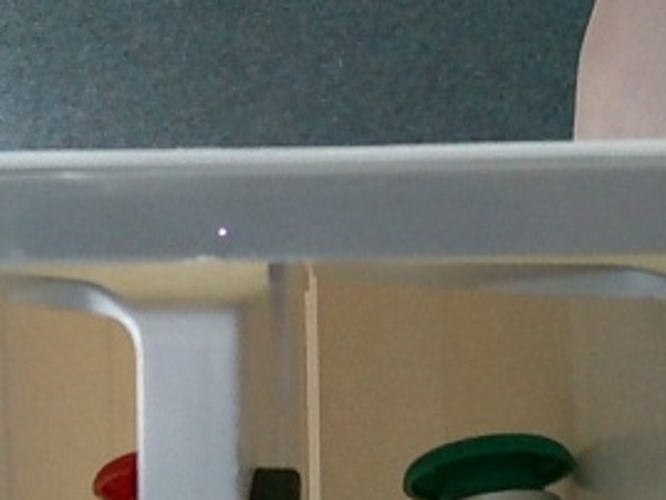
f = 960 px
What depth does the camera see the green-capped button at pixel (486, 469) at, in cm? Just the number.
21.1
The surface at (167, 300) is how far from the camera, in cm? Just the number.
11.0
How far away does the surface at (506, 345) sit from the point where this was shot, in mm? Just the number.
240
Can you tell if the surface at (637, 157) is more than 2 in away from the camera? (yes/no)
yes
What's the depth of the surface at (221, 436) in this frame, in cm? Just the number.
11.1
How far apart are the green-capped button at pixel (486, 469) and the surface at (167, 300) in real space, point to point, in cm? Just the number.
12.0
